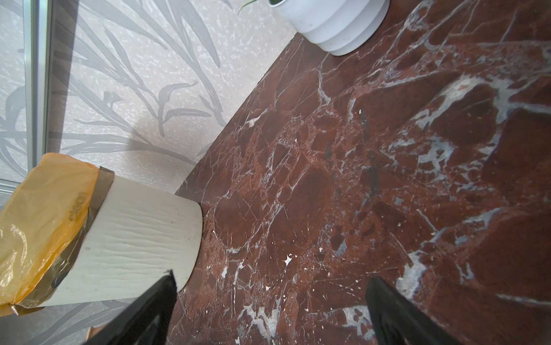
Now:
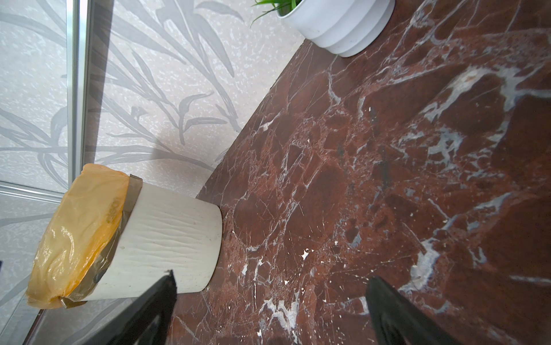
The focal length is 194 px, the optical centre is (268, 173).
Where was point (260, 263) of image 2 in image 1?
[241, 266]
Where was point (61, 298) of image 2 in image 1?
[11, 305]
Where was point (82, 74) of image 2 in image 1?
[43, 50]
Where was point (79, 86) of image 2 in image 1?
[40, 63]
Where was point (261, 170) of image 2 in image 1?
[246, 168]
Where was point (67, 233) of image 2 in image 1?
[18, 232]
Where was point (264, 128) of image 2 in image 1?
[250, 124]
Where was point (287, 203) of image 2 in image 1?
[272, 204]
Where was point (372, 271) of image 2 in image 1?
[357, 281]
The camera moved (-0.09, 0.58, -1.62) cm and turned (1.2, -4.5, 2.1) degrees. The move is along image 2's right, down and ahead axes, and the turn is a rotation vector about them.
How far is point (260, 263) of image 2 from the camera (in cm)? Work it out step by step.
In image 1: (241, 266)
Lens distortion: small, but non-square pixels can throw off triangulation
Estimated depth ≈ 33.4 cm
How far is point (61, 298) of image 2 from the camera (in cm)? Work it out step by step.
In image 1: (11, 305)
Lens distortion: small, but non-square pixels can throw off triangulation
Estimated depth ≈ 35.2 cm
